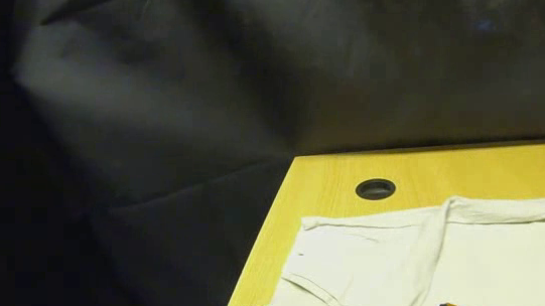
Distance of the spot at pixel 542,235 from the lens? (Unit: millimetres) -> 222 mm
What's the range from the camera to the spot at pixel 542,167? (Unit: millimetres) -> 349 mm
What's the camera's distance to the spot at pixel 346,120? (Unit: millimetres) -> 487 mm
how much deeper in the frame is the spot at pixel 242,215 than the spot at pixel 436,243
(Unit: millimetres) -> 300 mm
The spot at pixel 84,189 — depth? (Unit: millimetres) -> 533 mm
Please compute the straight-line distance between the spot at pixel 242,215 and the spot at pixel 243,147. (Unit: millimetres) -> 142 mm
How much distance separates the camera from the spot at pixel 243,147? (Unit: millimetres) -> 520 mm
